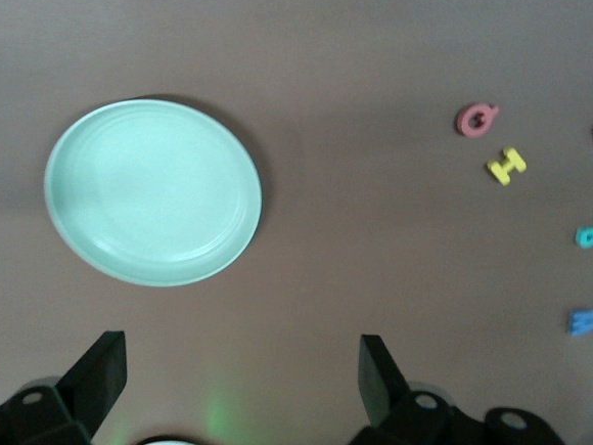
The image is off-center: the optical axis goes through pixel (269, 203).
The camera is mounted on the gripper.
- Hey, could you tell me where the small yellow H-shaped foam letter sits relative to the gripper camera? Give me x, y, z in centimeters, with the axes defined as x right, y down, z forward.
= 24.7, -3.7, 41.9
